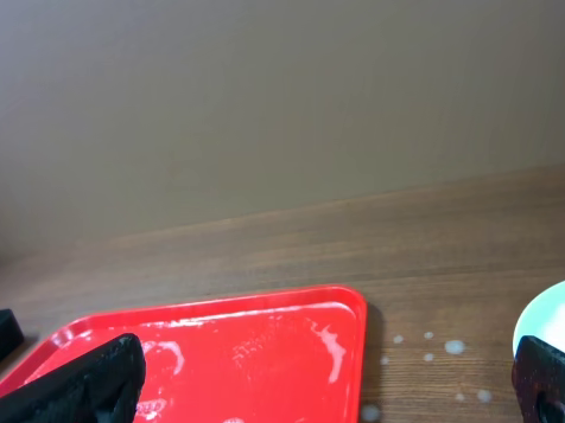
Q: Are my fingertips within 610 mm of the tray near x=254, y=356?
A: yes
